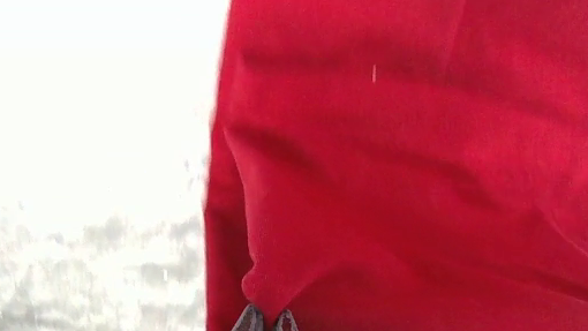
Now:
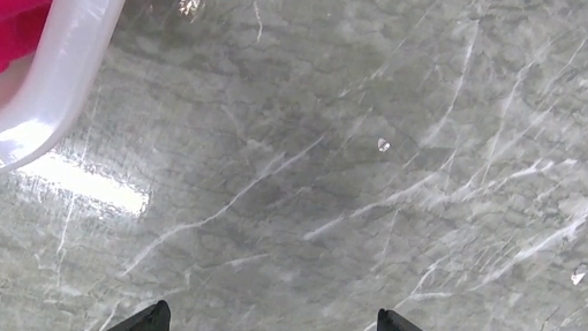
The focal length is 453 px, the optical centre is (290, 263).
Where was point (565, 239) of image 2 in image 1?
out of view
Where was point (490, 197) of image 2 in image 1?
out of view
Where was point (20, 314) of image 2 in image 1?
out of view
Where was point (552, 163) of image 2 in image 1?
out of view
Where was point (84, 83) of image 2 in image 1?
out of view
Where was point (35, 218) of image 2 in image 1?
out of view
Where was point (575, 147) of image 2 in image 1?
out of view
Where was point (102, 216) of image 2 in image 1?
out of view
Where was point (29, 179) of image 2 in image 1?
out of view
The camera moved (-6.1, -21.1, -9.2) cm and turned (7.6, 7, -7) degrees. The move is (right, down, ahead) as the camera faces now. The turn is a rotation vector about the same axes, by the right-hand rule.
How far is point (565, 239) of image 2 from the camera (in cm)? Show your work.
In image 1: out of view, so can't triangulate
Depth: about 29.1 cm
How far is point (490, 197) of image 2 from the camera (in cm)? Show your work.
In image 1: out of view, so can't triangulate
Depth: about 26.8 cm
